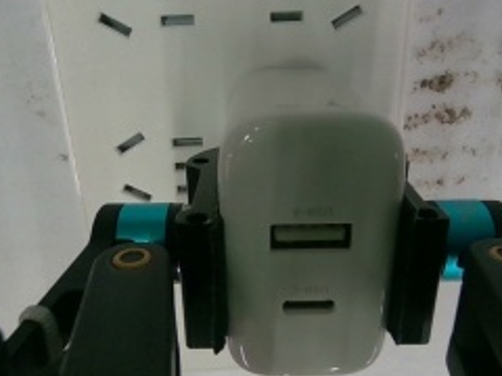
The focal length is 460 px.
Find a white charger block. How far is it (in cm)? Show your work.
Position in the image: (312, 159)
Endpoints: (224, 222), (396, 222)
Size in pixels = 396 - 224 = 172 px
Real size ≈ 3.2 cm
Distance from the camera = focal length * real size / size in pixels = 460 * 3.2 / 172 = 8.6 cm
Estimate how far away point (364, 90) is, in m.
0.113
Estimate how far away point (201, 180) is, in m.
0.102
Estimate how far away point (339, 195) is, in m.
0.081
